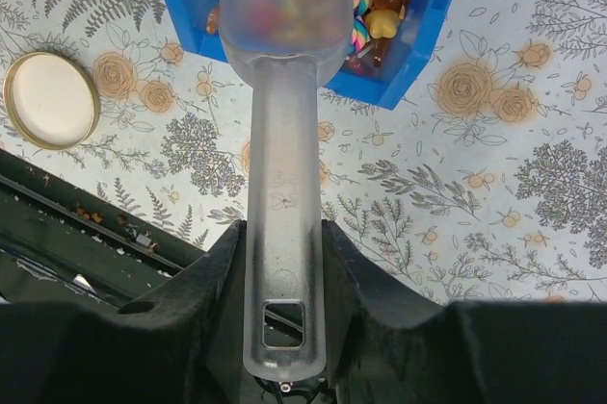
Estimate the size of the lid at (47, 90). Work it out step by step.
True size ≈ 8.5 cm
Edges: (35, 52), (67, 147)
Size in pixels = √((67 - 35)² + (147 - 52)²) = 100 px
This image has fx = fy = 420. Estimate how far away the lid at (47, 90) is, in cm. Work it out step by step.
Depth = focal length · true size / size in pixels = 420 · 8.5 / 100 = 35.7 cm
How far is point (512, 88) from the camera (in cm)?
32.4
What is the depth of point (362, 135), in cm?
34.8
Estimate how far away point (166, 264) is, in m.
0.42
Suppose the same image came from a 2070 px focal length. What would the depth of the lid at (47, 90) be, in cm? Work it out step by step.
Depth = focal length · true size / size in pixels = 2070 · 8.5 / 100 = 175.9 cm
